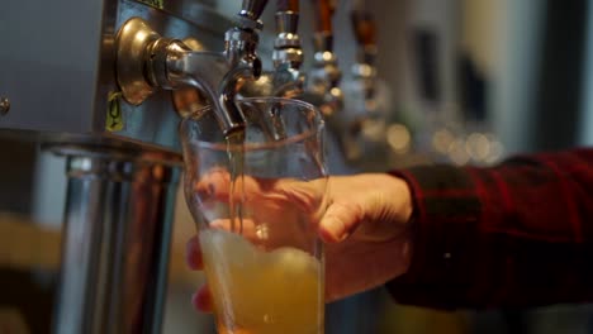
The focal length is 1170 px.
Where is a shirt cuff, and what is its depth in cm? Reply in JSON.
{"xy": [440, 237], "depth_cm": 93.9}
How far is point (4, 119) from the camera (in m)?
0.737
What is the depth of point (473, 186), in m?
0.970
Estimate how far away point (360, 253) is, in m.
0.932
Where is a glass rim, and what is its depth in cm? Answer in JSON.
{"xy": [269, 143], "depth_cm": 73.3}
